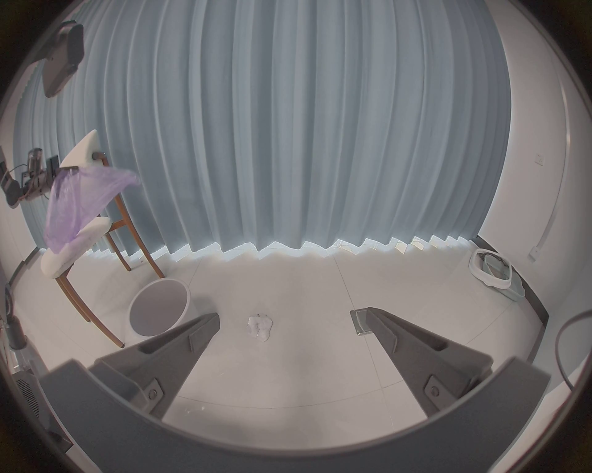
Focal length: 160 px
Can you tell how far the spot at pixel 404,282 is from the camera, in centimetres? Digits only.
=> 73.1
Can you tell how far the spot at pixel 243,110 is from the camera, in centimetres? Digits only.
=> 53.3
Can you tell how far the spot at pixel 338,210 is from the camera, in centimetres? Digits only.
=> 82.2
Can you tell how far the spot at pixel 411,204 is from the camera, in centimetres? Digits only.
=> 80.2
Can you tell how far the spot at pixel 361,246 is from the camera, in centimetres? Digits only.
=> 99.0
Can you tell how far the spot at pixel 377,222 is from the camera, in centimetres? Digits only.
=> 88.7
